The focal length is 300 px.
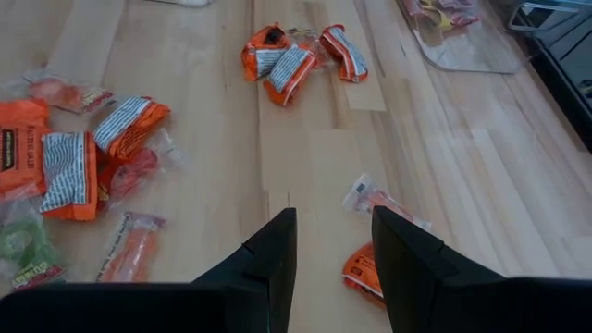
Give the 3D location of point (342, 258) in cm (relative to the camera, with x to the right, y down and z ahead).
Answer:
(3.4, 6.9, 23.0)

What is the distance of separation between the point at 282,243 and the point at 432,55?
382 mm

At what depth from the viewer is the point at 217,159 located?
0.249 metres

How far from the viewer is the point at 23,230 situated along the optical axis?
18.6 centimetres

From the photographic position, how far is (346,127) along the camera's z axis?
29.5cm

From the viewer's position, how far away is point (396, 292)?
0.261 feet

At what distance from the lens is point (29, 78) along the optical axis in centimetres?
24.6

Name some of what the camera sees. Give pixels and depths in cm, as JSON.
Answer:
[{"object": "orange packet", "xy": [364, 272], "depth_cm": 21.5}]

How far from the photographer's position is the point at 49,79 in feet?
0.816

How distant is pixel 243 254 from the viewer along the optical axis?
0.071 meters

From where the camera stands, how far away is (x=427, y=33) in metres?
0.401

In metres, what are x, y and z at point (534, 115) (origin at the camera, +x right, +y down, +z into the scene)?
(0.289, -0.065, 0.365)

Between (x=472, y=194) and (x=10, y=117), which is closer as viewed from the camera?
(x=10, y=117)

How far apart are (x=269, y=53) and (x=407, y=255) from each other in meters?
0.271

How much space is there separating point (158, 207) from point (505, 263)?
0.287 metres

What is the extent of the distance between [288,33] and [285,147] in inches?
5.93

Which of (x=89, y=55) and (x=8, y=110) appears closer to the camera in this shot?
(x=8, y=110)

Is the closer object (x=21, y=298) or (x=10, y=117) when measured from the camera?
(x=21, y=298)
